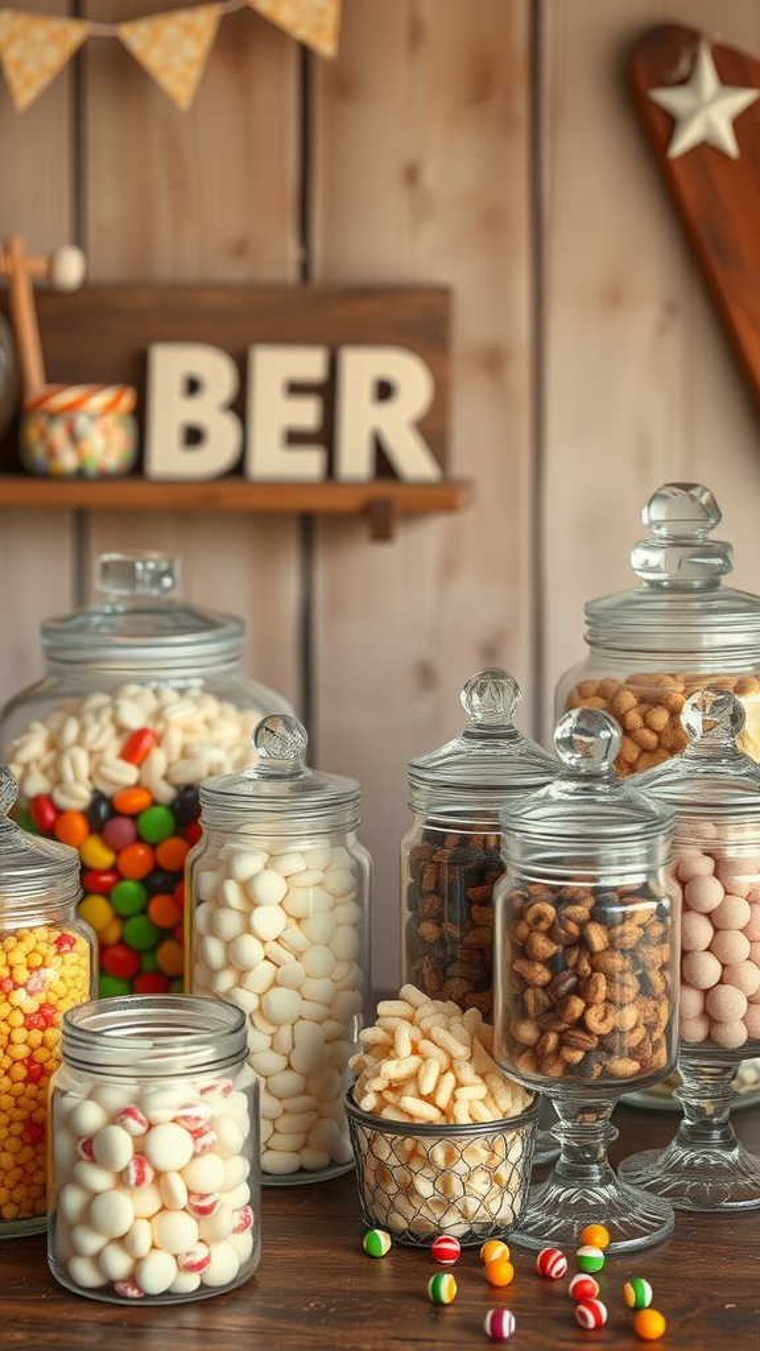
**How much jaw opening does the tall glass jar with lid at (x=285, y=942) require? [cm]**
9.9 cm

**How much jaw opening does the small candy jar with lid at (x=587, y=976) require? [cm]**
9.4 cm

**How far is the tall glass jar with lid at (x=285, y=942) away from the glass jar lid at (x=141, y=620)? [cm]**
28.0 cm

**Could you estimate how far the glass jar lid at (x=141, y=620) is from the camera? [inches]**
61.7 in

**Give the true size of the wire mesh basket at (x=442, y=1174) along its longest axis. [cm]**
9.1 cm

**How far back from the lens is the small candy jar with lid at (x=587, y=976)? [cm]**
125.3 cm

